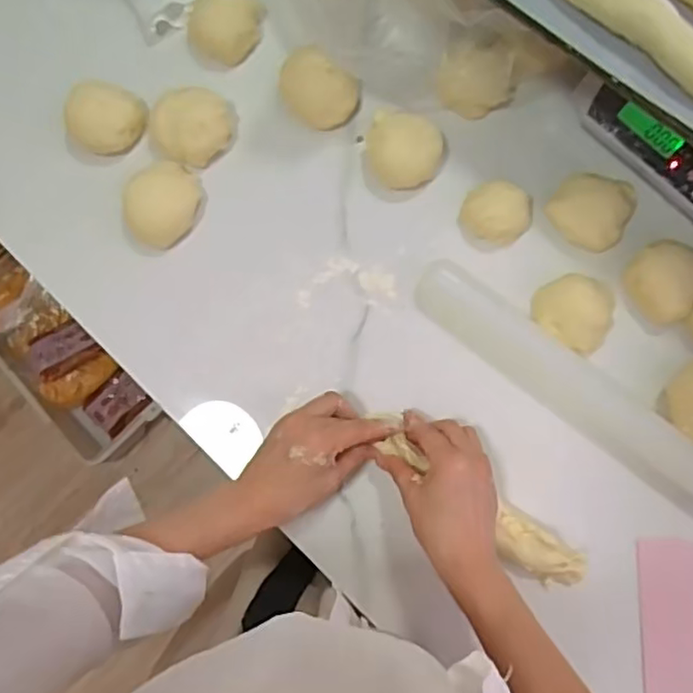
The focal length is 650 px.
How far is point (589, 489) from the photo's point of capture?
0.555m

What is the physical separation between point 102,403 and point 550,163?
1079 mm

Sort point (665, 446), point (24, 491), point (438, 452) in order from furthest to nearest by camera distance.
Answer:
point (24, 491), point (665, 446), point (438, 452)

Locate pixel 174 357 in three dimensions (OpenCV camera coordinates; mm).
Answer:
(-154, 10, 585)

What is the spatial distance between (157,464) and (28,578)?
105.6 centimetres

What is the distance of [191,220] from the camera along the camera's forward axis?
0.588m

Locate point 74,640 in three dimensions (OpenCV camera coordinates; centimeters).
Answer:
(-14.0, 15.2, 33.5)

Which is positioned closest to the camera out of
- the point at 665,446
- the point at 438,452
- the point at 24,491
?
the point at 438,452

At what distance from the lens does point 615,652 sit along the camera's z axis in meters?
0.533

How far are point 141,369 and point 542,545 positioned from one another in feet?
1.219

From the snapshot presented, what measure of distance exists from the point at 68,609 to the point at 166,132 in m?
0.398

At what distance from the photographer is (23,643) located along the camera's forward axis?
0.309m

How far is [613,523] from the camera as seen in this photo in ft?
1.794

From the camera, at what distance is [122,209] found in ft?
1.906

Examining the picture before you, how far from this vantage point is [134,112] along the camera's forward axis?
1.935 feet

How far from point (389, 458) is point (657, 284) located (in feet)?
0.876

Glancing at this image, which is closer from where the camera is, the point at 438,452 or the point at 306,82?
the point at 438,452

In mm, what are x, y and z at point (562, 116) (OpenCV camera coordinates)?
(193, -206, 583)

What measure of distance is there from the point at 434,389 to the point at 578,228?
184mm

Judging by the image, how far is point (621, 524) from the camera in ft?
1.791

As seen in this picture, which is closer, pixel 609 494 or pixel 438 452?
pixel 438 452

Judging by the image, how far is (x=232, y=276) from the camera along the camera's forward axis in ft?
1.935

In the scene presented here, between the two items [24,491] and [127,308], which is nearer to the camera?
[127,308]
